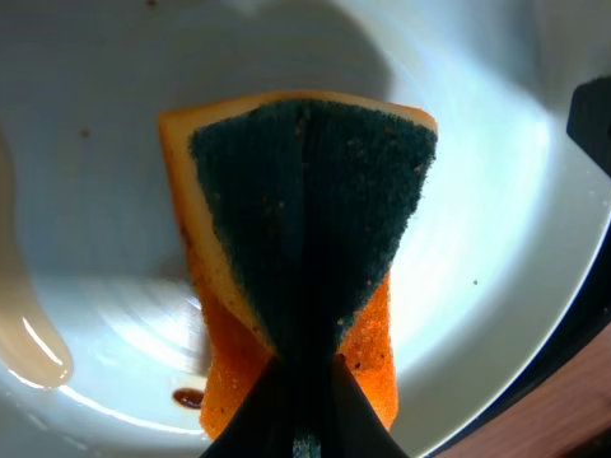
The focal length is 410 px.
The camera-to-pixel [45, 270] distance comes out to 96 millimeters.
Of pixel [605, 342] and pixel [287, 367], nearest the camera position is pixel [287, 367].
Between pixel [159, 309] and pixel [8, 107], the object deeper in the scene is pixel [159, 309].
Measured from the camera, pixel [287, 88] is 98 millimeters away.
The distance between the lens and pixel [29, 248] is 93 millimeters.
